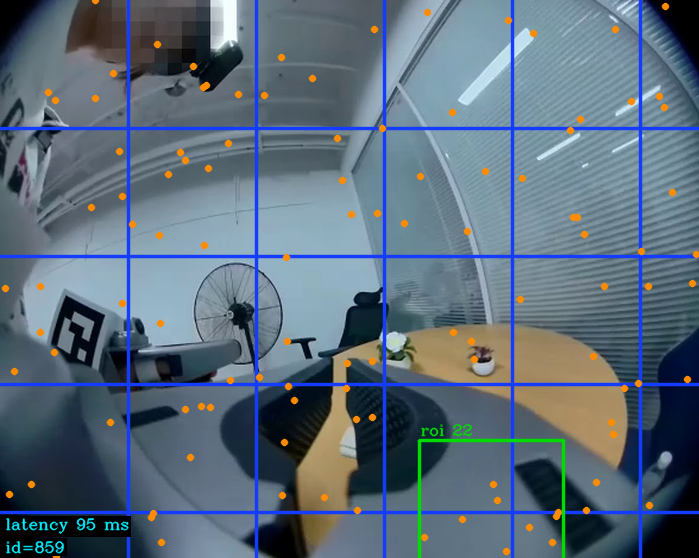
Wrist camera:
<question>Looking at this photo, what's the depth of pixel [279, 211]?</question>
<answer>about 1.84 m</answer>
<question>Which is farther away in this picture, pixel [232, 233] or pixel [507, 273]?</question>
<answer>pixel [232, 233]</answer>
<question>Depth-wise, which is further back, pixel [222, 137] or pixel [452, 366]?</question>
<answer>pixel [222, 137]</answer>
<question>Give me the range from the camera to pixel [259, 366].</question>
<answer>about 1.58 m</answer>
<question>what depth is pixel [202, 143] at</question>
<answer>about 1.17 m</answer>
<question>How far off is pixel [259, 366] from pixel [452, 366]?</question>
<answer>about 1.73 m</answer>
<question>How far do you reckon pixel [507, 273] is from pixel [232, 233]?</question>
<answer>about 2.26 m</answer>
